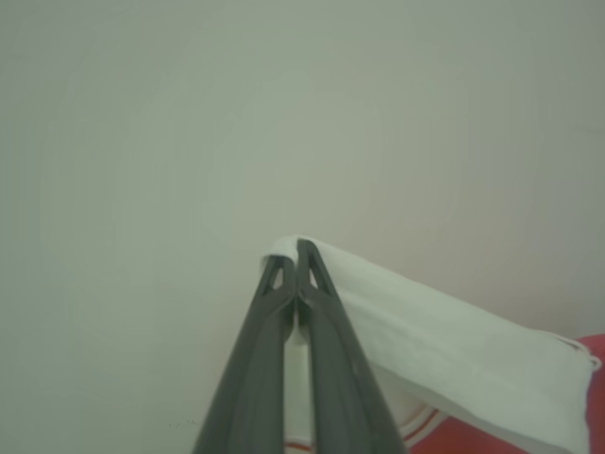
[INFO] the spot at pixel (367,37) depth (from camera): 278 millimeters
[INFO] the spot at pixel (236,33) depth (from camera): 257 millimeters
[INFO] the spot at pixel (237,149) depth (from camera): 269 millimeters
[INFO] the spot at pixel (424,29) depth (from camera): 286 millimeters
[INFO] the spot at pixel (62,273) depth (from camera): 215 millimeters
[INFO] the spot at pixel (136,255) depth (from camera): 256 millimeters
